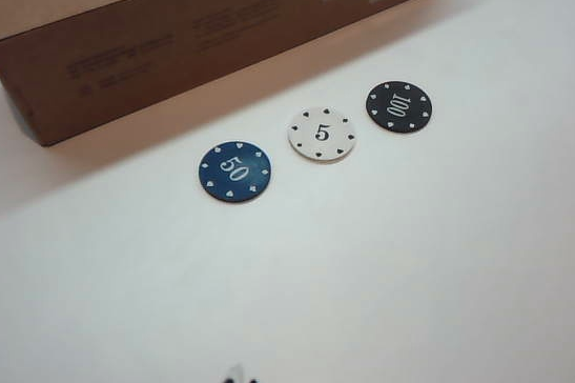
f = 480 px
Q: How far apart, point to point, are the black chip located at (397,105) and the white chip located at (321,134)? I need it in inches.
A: 2.0 inches
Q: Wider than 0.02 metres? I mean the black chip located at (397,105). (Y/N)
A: Y
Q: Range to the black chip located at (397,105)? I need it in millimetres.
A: 282 millimetres
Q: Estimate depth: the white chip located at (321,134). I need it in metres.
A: 0.268 metres
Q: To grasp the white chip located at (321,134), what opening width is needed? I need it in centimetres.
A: 3.8 centimetres
